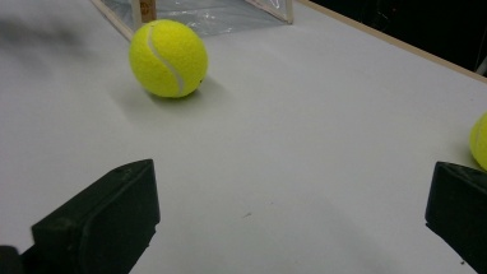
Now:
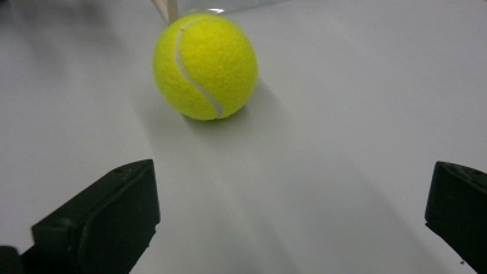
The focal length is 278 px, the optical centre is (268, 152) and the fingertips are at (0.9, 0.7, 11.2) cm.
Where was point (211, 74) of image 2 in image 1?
[174, 53]
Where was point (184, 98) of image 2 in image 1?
[154, 72]
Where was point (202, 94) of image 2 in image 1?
[168, 68]
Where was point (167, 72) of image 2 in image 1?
[141, 53]
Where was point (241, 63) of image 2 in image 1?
[195, 48]
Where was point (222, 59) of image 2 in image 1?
[182, 43]
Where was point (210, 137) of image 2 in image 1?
[174, 110]
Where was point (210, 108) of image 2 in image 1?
[174, 81]
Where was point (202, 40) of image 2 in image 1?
[167, 31]
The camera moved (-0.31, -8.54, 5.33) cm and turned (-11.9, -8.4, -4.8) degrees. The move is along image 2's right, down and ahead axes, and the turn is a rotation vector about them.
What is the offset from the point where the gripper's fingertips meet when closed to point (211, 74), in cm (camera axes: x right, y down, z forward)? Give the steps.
Match in image 1: (174, 53)
Lens distortion: small
Corrected for the turn = (174, 53) rotated by (11.9, 8.4, 4.8) degrees = (222, -20)
Disparity in y = -20 - 74 = -94 px
Pixels from centre = -20 - 152 = -172 px
Depth = (focal length × move down - pixels from centre × move ahead) / disparity = (278 × (-8.54) - (-172) × 5.33) / (-94) = (-2374.12 - (-916.76)) / (-94) = -1457.36 / (-94) = 15.5 cm
Right of the camera = (x - centre x) × depth / focal length = (211 - 268) × 15.5 / 278 = -3.2 cm
Down from the camera = (y - centre y) × depth / focal length = (74 - 152) × 15.5 / 278 = -4.3 cm
From the fingertips = (right, down, depth) - fingertips = (-3.2, -4.3, 15.5) - (0.9, 0.7, 11.2) = (-4.1, -5.0, 4.3) cm
Between the fingers? no
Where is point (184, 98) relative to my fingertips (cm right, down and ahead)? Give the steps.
Match in image 1: (154, 72)
Lens distortion: small
Corrected for the turn = (154, 72) rotated by (11.9, 8.4, 4.8) degrees = (201, 2)
Disparity in y = 2 - 98 = -96 px
Pixels from centre = 2 - 152 = -150 px
Depth = (focal length × move down - pixels from centre × move ahead) / disparity = (278 × (-8.54) - (-150) × 5.33) / (-96) = (-2374.12 - (-799.5)) / (-96) = -1574.62 / (-96) = 16.4 cm
Right of the camera = (x - centre x) × depth / focal length = (184 - 268) × 16.4 / 278 = -5.0 cm
Down from the camera = (y - centre y) × depth / focal length = (98 - 152) × 16.4 / 278 = -3.2 cm
From the fingertips = (right, down, depth) - fingertips = (-5.0, -3.2, 16.4) - (0.9, 0.7, 11.2) = (-5.9, -3.9, 5.2) cm
Between the fingers? no
